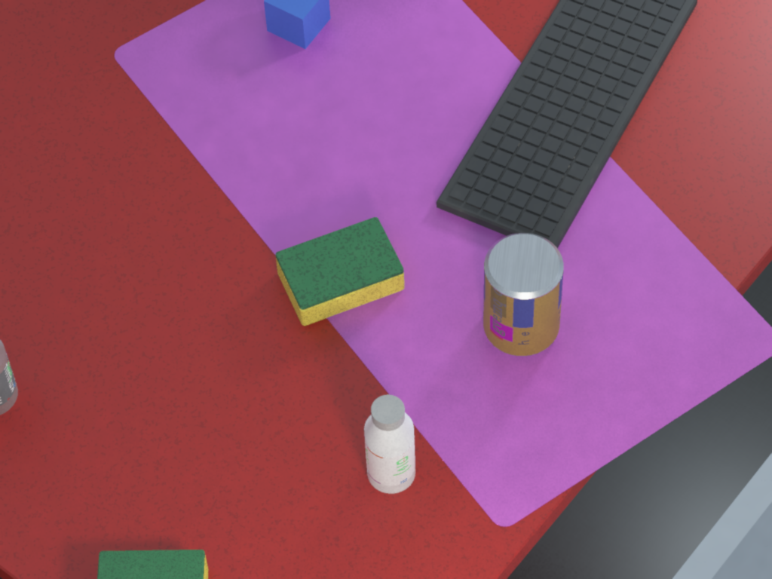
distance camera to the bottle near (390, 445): 2.03 meters
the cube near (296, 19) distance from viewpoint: 2.36 meters
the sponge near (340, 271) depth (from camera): 2.20 meters
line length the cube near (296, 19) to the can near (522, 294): 0.45 meters
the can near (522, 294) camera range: 2.09 meters
